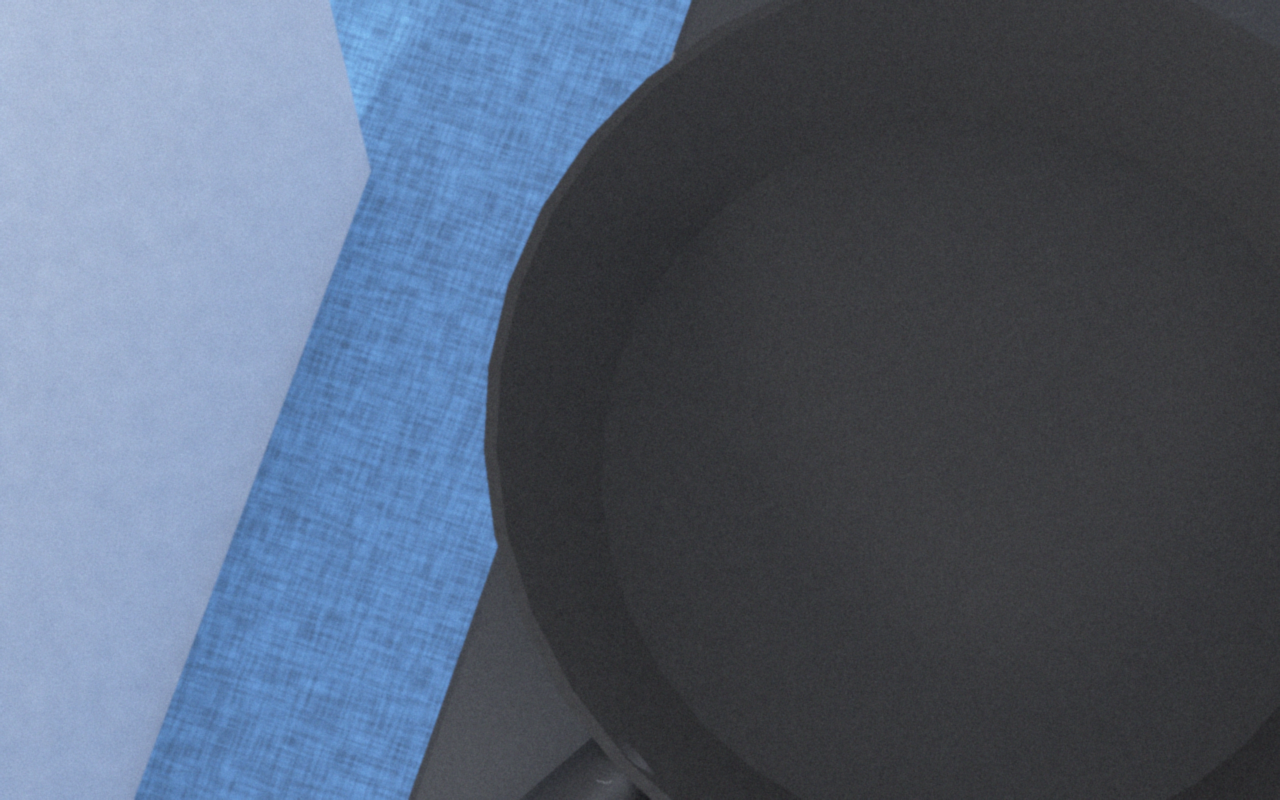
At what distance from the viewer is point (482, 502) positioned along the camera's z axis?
1632mm

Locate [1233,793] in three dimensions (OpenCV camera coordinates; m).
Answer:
(0.141, 0.093, 0.792)

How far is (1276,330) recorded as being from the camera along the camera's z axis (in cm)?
83.8

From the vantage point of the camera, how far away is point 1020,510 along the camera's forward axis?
32.51 inches

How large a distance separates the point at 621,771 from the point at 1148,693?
0.136 m

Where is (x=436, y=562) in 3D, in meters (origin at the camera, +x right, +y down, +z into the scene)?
(-0.099, 0.079, 1.623)

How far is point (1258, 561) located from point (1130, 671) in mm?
43

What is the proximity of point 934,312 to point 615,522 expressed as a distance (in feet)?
0.317

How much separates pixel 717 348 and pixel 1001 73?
100 mm

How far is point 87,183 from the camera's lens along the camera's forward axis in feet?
3.901

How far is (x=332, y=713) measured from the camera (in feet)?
5.259

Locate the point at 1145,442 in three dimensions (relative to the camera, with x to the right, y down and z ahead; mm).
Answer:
(125, 11, 830)

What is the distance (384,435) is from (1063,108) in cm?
83.2

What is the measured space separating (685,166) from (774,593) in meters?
0.108

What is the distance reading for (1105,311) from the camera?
840 mm

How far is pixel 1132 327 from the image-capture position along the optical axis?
0.839m

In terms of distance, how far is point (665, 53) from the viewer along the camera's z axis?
1.697 metres

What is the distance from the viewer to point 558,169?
168.0 cm
